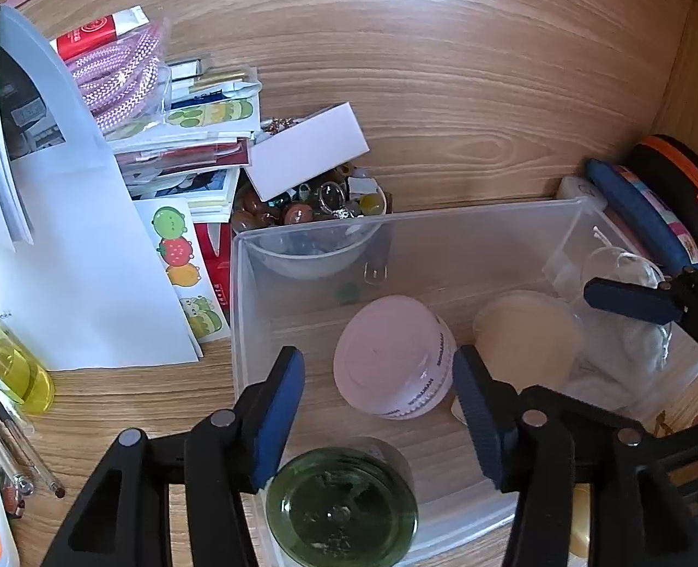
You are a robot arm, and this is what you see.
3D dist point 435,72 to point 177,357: 28 centimeters
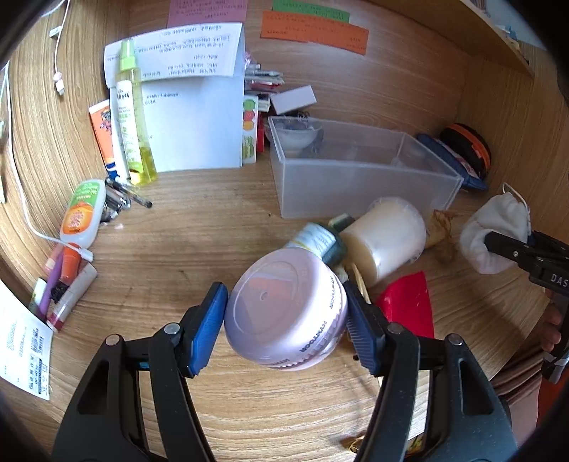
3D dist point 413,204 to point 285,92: 26 centimeters
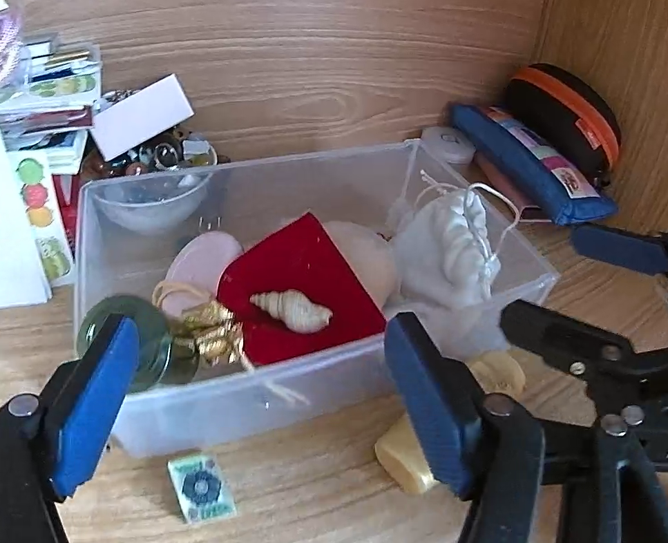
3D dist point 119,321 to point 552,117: 44 centimeters
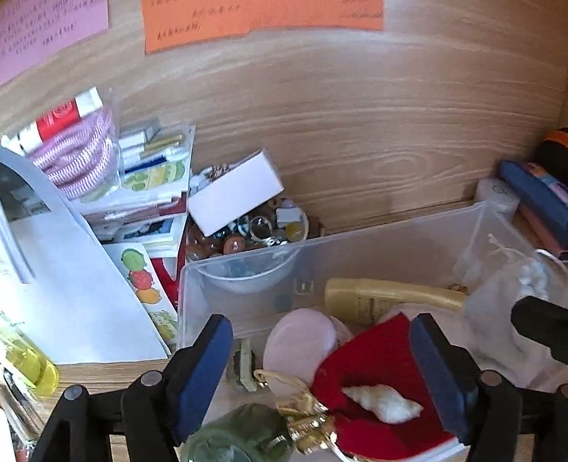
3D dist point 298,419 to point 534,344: 15 centimeters
